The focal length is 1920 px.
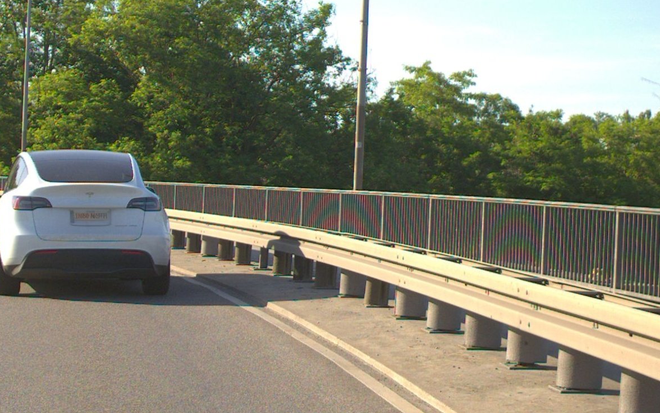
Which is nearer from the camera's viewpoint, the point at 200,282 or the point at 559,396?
the point at 559,396

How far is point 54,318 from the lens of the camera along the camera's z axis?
58.7 ft

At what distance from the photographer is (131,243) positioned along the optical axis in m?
20.1

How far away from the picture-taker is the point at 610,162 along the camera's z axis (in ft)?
212

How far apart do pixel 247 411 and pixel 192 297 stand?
8.91 metres

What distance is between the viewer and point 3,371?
13563 mm

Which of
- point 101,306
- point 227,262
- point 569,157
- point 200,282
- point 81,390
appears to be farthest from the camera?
point 569,157

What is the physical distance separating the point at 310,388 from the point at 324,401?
649mm

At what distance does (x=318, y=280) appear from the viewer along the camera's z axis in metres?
22.2

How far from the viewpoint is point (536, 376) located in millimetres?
12710

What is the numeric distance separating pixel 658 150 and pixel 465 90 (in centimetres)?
1525

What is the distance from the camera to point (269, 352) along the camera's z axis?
1515cm

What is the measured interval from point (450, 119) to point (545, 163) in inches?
348

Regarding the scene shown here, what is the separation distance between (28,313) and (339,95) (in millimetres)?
42502

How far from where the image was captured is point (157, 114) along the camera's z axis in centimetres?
6265

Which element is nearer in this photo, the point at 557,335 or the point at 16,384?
the point at 557,335

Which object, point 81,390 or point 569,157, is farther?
point 569,157

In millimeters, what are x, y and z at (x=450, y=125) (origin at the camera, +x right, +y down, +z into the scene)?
(4252, -2849, 68067)

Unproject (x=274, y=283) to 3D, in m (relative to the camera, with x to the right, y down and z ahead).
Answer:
(-0.64, 0.88, 22.09)

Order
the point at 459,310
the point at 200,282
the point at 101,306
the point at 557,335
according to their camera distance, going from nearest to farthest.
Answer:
the point at 557,335
the point at 459,310
the point at 101,306
the point at 200,282

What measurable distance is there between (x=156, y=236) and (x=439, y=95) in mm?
55329

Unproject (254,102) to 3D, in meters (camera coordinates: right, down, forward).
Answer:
(-2.69, -3.68, 68.41)

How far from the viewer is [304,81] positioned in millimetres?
61416
